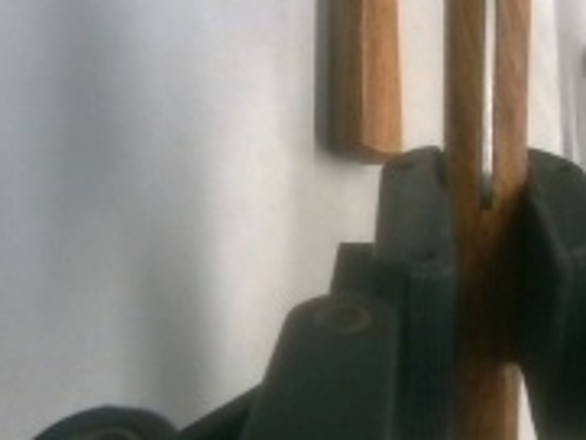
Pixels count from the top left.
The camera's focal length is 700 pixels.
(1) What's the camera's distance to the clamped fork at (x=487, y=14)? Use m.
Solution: The clamped fork at (x=487, y=14) lies at roughly 0.085 m from the camera.
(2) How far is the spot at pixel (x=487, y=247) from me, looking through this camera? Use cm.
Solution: The depth of the spot at pixel (x=487, y=247) is 8.7 cm.
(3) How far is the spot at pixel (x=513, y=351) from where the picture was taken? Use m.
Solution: The depth of the spot at pixel (x=513, y=351) is 0.087 m.
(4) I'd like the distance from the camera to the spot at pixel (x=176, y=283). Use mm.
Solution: The camera is separated from the spot at pixel (x=176, y=283) by 127 mm.
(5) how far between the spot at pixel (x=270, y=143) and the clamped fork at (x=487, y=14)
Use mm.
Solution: The distance separating the spot at pixel (x=270, y=143) and the clamped fork at (x=487, y=14) is roughly 65 mm.
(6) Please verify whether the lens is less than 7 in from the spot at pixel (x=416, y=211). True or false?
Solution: true
